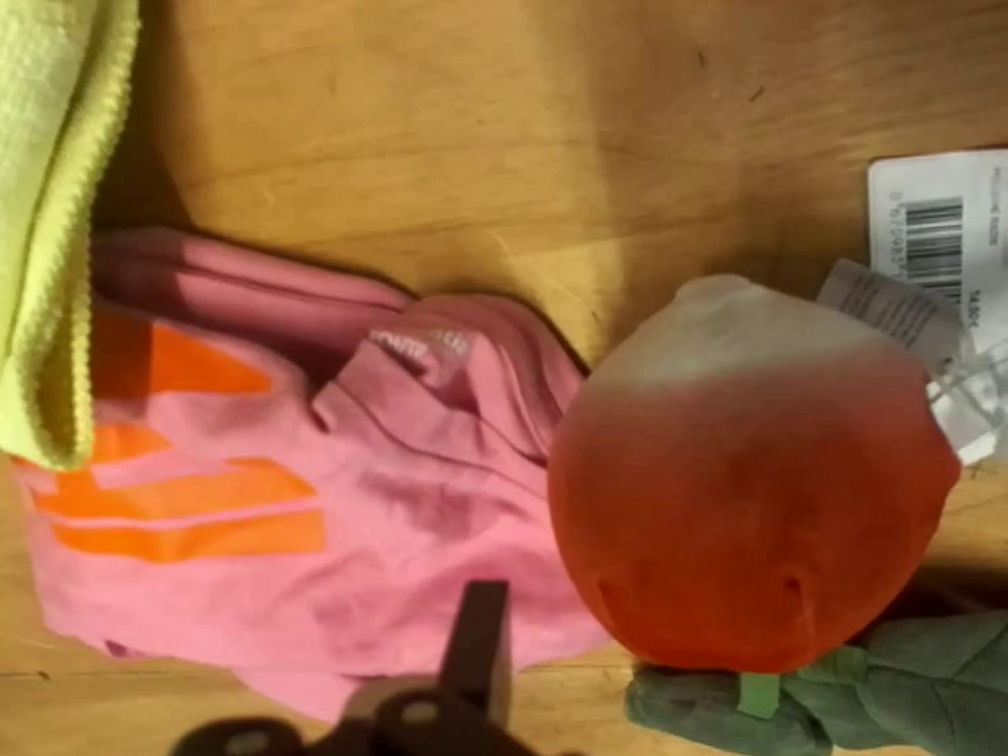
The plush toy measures 7.0 centimetres across.
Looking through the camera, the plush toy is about 16.6 centimetres away.
